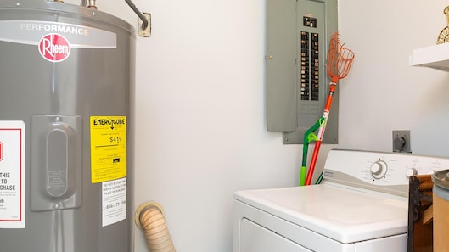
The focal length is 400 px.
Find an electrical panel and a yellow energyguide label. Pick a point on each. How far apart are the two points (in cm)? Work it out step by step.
Electrical panel: at (300, 59), depth ≈ 215.2 cm
Yellow energyguide label: at (108, 148), depth ≈ 115.0 cm
Difference across the image ≈ 81.8 cm
Depth difference = 215.2 - 115.0 = 100.2 cm
Straight-line distance = √(difference across the image² + depth difference²) = √(81.8² + 100.2²) = 129.3 cm
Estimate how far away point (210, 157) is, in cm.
196.6
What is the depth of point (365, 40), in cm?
209.3
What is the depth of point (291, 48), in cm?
213.3
